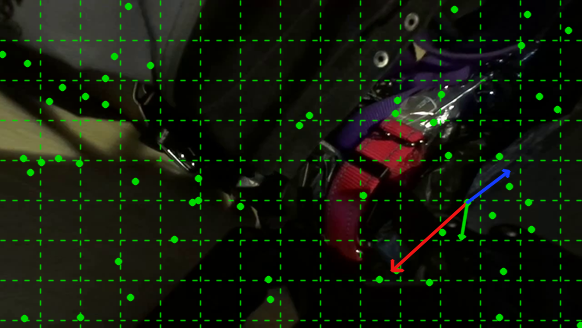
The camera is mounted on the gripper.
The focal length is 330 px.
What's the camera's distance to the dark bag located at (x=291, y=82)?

147 mm.

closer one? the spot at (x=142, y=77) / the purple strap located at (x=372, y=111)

The spot at (x=142, y=77).

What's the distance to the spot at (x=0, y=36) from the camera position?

107 mm.

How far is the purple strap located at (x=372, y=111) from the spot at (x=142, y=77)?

114 mm.

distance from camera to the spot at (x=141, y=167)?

192 mm.

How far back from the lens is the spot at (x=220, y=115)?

154 mm.

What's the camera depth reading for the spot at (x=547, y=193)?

224 mm.

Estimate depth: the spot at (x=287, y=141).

163 mm.

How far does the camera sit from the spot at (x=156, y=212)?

172 mm.

